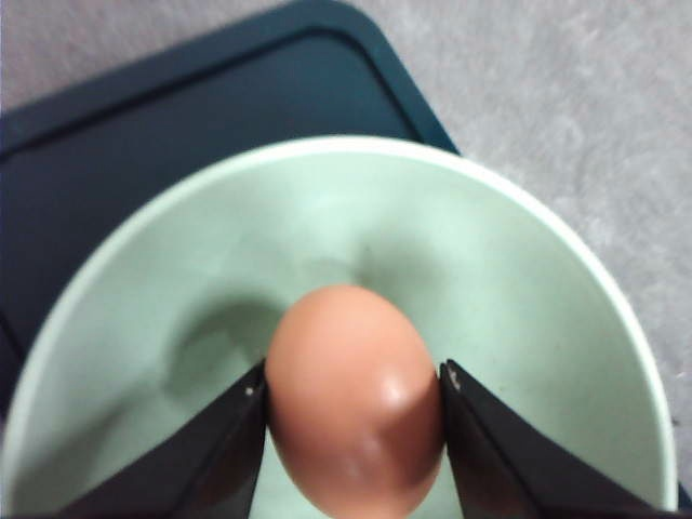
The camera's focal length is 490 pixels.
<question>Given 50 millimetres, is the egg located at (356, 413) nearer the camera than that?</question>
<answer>no</answer>
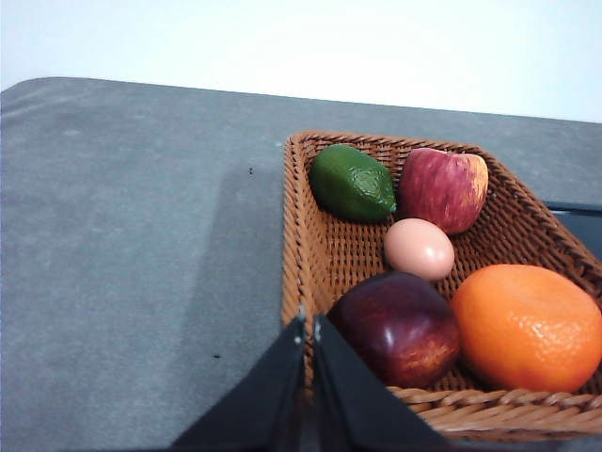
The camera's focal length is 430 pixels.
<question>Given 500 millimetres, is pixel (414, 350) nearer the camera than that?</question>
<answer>yes</answer>
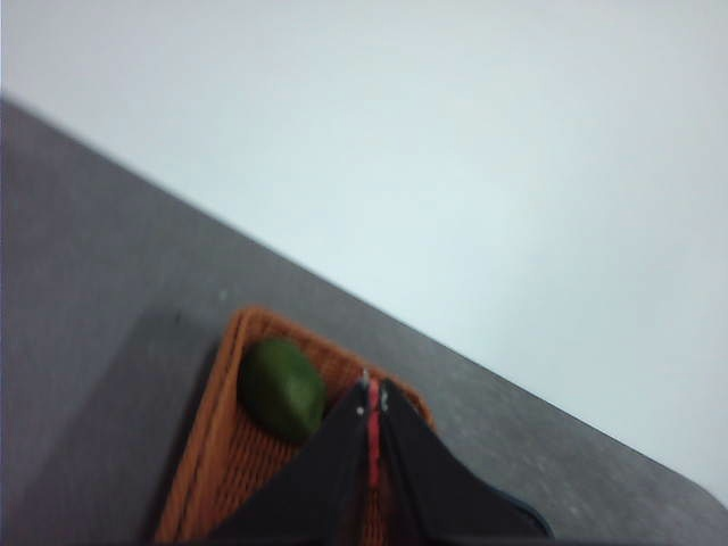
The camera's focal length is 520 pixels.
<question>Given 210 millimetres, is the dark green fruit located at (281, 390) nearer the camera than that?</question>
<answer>no</answer>
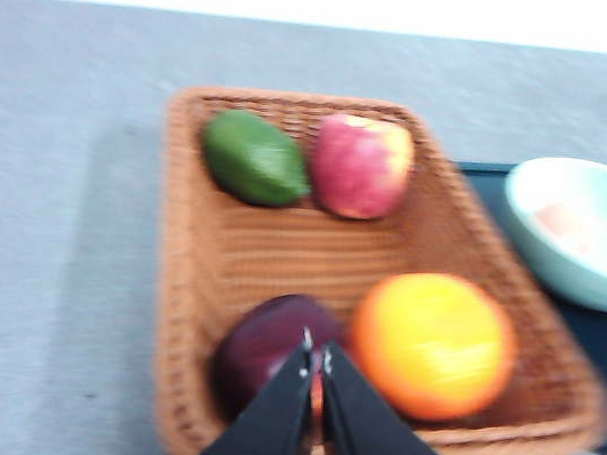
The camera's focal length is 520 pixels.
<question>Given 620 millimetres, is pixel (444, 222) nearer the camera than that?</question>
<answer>yes</answer>
